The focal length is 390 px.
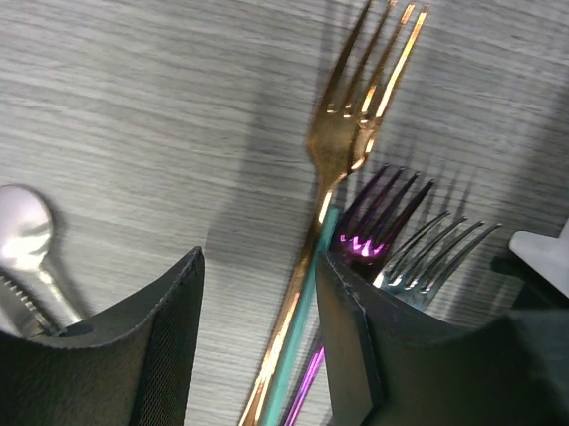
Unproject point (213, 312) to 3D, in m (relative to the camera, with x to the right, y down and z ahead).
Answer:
(-0.030, 0.042, 0.166)

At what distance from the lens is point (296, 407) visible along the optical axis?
0.18 metres

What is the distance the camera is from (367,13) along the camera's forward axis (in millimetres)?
125

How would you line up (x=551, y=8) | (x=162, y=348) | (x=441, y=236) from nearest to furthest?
1. (x=162, y=348)
2. (x=551, y=8)
3. (x=441, y=236)

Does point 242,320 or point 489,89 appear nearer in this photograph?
point 489,89

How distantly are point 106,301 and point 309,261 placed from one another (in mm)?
88

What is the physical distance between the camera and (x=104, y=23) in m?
0.12

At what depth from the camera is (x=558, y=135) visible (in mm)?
141

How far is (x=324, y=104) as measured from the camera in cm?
13.5

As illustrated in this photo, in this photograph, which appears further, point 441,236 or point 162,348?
point 441,236

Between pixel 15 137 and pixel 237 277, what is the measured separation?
9.7 cm

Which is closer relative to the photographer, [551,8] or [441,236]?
[551,8]

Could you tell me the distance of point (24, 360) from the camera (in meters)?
0.04

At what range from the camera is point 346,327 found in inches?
3.82

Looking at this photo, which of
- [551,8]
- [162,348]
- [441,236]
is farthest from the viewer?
[441,236]

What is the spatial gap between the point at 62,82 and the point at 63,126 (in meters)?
0.02

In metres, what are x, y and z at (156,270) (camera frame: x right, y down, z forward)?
(-0.052, 0.023, 0.158)

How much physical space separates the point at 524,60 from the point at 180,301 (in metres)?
0.13

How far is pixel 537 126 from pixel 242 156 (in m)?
0.10

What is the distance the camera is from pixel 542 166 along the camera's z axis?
145mm

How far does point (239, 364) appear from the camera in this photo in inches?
6.95

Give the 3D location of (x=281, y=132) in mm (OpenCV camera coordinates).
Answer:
(-1, -28, 139)

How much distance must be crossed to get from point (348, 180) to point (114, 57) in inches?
3.62
